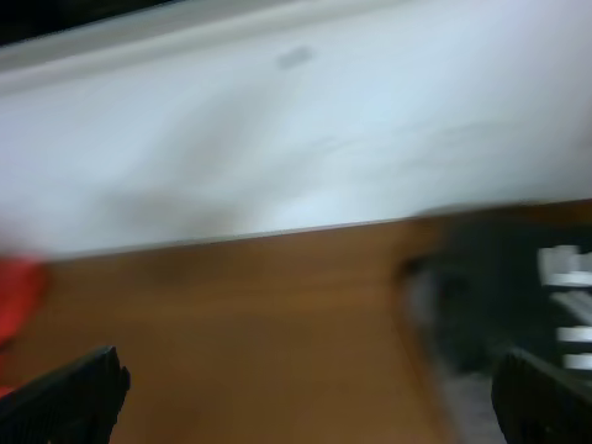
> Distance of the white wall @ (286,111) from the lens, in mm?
483 millimeters.
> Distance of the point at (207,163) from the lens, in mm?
572 millimeters.
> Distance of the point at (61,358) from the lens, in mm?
688 millimeters.
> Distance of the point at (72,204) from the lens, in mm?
680 millimeters.
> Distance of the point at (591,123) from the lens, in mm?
471 millimeters.
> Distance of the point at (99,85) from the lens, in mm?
465 millimeters.
